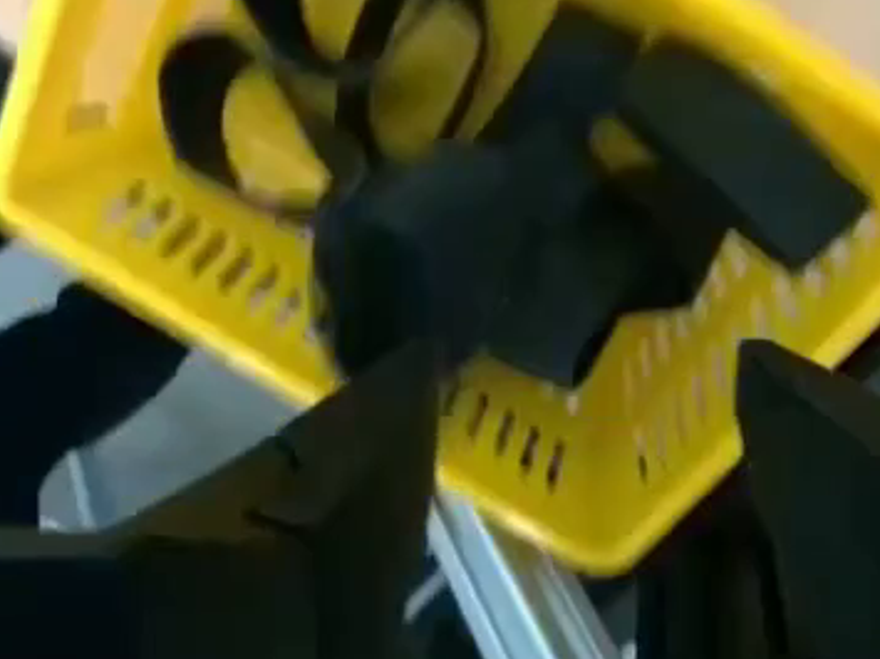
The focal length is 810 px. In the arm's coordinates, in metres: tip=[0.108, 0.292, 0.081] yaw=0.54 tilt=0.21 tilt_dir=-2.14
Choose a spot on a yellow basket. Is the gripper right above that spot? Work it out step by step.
Yellow basket: at (588, 464)
Where the gripper would land: (629, 165)
Gap right in the picture ~ -0.003 m
Gap up in the picture ~ -0.068 m
Picture right, in the arm's axes = (cos(yaw), sin(yaw)) = (cos(0.54), sin(0.54)) = (0.858, 0.514)
Picture up, in the arm's axes = (-sin(yaw), cos(yaw)) = (-0.514, 0.858)
Move = gap right * picture right + gap up * picture up = -0.003 * (0.858, 0.514) + (-0.068) * (-0.514, 0.858) = (0.032, -0.060) m
Goal = tip + move = (0.108, 0.292) + (0.032, -0.060) = (0.140, 0.232) m
Distance to move = sqrt(0.032**2 + (-0.060)**2) = 0.068 m
Lined up (within 0.02 m)? 0.068 >= 0.02, so no
